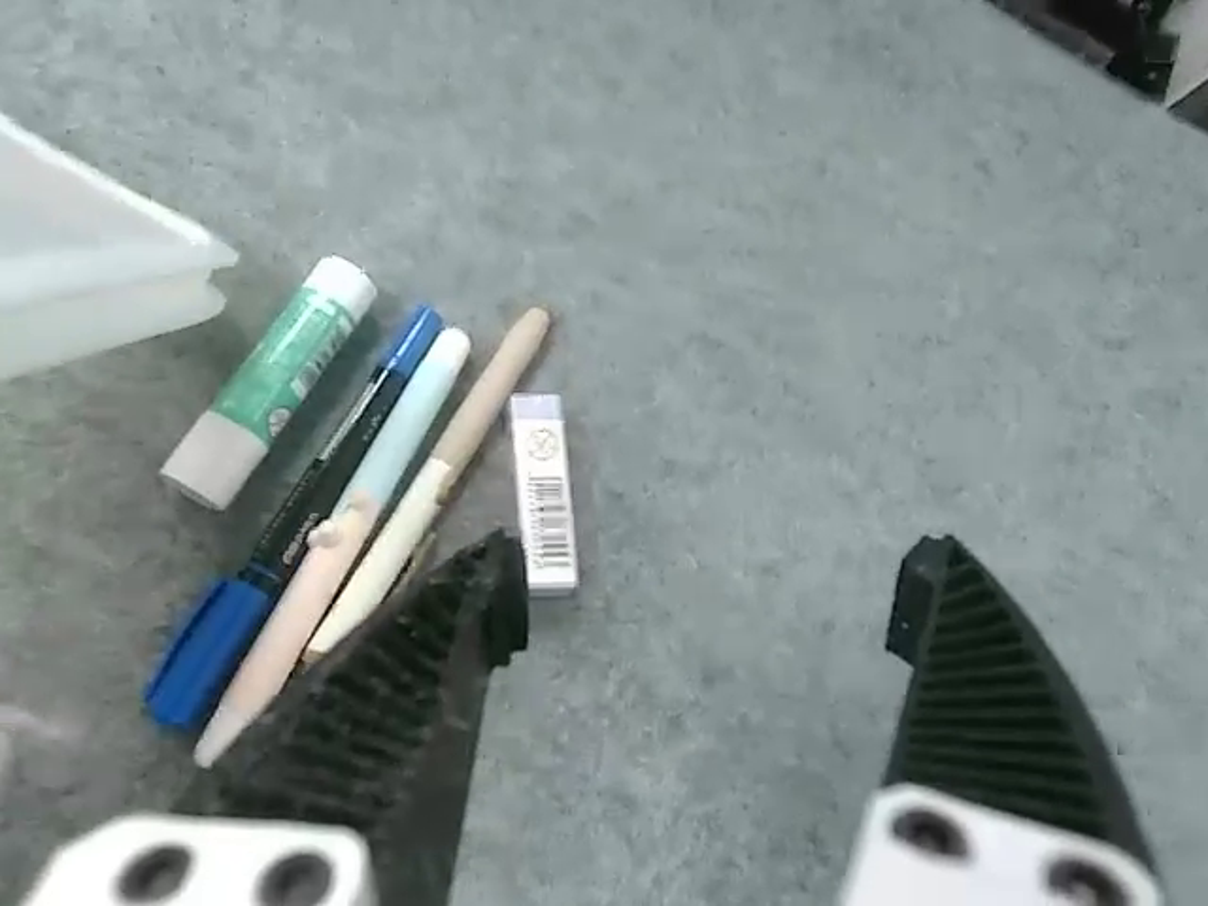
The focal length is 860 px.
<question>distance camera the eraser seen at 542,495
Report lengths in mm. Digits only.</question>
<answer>250</answer>
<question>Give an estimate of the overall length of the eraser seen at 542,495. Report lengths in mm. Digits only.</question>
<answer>61</answer>
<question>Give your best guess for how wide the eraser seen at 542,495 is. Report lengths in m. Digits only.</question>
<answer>0.016</answer>
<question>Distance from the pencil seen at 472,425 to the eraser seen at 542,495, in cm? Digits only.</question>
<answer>3.2</answer>
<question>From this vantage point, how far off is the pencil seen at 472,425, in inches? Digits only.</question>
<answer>10.3</answer>
